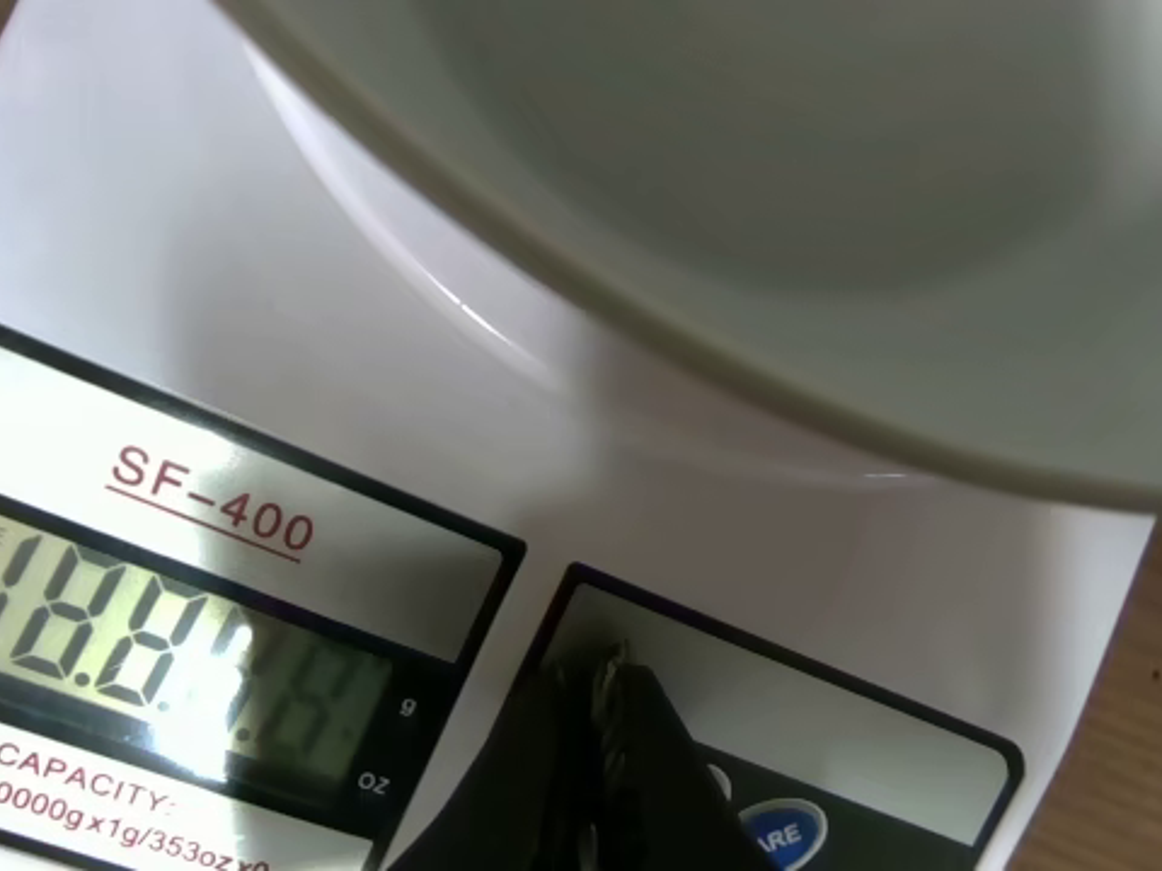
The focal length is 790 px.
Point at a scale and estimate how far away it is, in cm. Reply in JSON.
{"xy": [255, 475], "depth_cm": 8.6}
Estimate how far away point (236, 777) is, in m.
0.091
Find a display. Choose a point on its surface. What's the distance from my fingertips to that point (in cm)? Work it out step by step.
Where the fingertips would meet: at (584, 715), depth ≈ 9.5 cm
Display: at (56, 615), depth ≈ 8.6 cm
Ahead = object depth − fingertip depth = 8.6 − 9.5 = -0.9 cm
Right of the fingertips ≈ -5.8 cm
Down from the fingertips ≈ -1.4 cm
Straight-line distance = √(ahead² + right² + down²) = √((-0.9)² + (-5.8)² + (-1.4)²) = 6.0 cm
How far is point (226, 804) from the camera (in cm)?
9.1
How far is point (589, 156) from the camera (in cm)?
9.1
